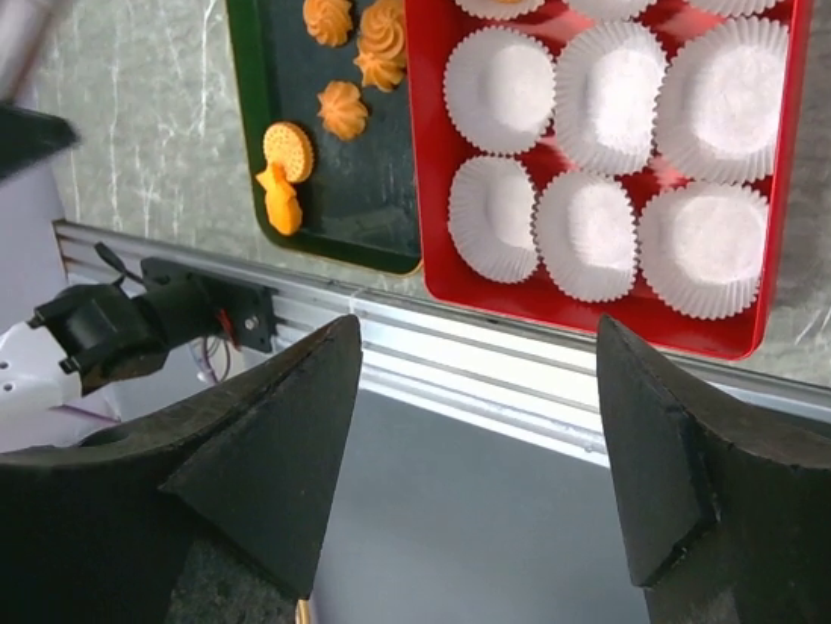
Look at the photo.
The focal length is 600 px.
What depth would a depth sensor at the camera report for the red tray at pixel (780, 170)?
Answer: About 0.258 m.
Sideways adjustment for the red tray at pixel (780, 170)?
Answer: 0.129 m to the right.
